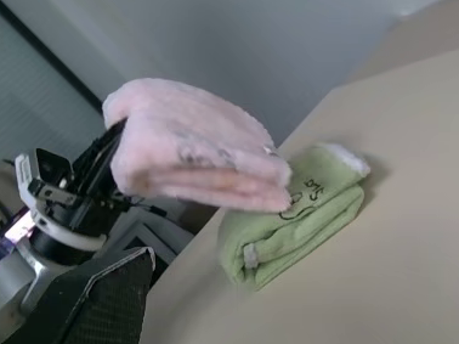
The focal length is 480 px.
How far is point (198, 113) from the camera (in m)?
0.410
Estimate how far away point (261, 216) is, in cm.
47.6
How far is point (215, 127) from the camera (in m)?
0.412
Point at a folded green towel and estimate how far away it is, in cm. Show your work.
Position in the image: (290, 220)
Endpoints: (222, 268), (359, 158)
Size in pixels = √((359 - 222)² + (268 - 158)²) = 176 px
True size ≈ 17.0 cm
Distance = focal length · true size / size in pixels = 480 · 17.0 / 176 = 46.4 cm
